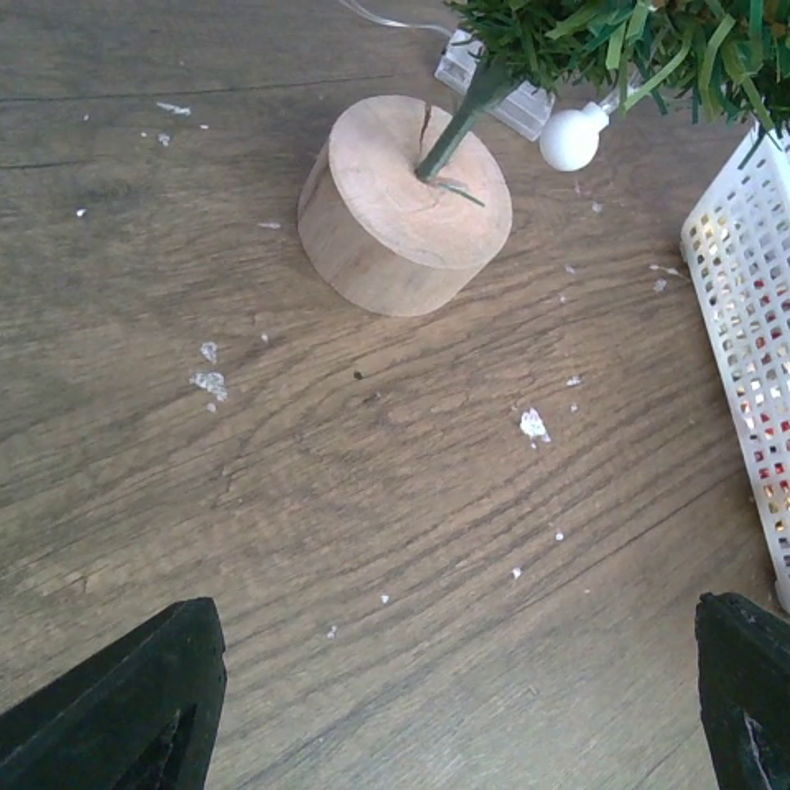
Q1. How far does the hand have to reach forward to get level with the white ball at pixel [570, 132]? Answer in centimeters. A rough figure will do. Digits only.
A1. 11

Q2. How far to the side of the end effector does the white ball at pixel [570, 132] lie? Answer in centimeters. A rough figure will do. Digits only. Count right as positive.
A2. +3

